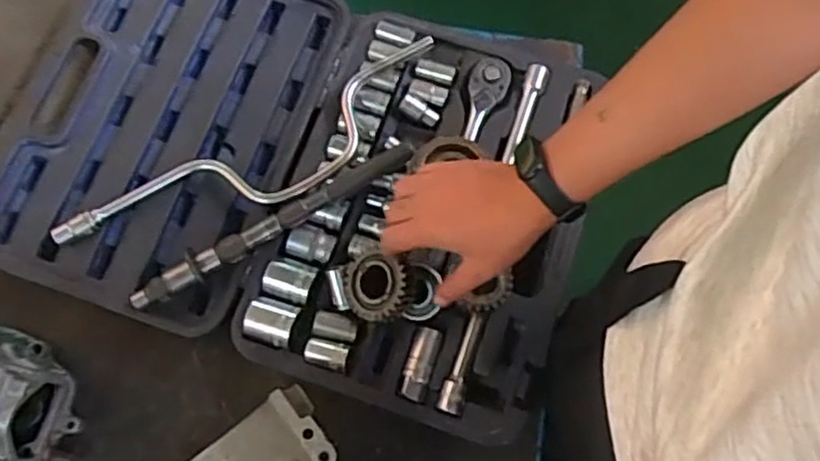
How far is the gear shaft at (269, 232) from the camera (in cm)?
65.2
